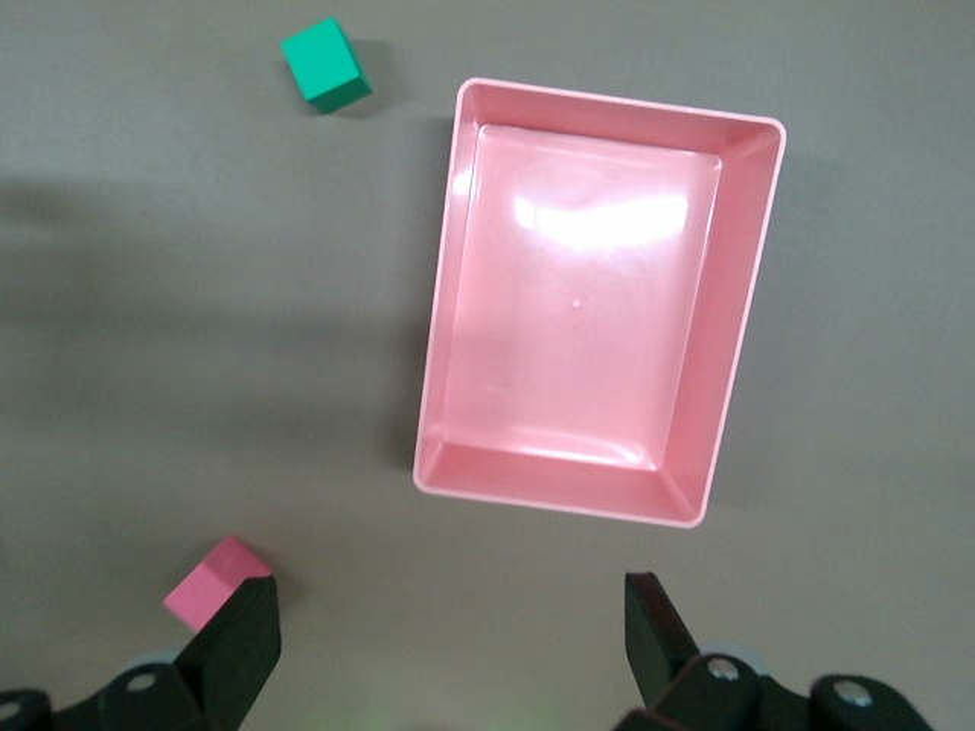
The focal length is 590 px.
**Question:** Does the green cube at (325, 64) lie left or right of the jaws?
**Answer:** left

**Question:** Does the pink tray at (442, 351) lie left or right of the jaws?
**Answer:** left

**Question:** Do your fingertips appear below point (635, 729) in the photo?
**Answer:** no

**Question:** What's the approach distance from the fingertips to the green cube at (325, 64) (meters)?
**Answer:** approximately 0.342 meters

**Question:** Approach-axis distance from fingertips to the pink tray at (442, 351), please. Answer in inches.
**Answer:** approximately 14.0 inches

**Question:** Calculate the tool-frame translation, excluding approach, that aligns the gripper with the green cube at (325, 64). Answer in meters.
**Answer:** left: 0.119 meters and up: 0.267 meters

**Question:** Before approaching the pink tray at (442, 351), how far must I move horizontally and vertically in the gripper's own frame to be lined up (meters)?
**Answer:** left: 0.028 meters and up: 0.034 meters

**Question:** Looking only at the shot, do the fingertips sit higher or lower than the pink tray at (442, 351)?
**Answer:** lower

